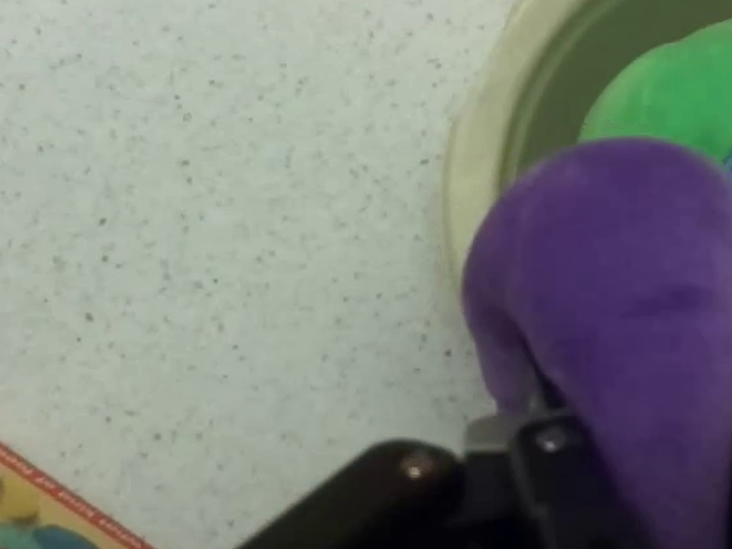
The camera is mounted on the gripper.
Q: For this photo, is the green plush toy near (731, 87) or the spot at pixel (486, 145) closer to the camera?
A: green plush toy near (731, 87)
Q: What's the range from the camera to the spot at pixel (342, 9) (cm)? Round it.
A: 27
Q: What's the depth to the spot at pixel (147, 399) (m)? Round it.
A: 0.28
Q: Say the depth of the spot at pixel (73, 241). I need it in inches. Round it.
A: 11
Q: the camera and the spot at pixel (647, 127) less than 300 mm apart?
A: Yes.
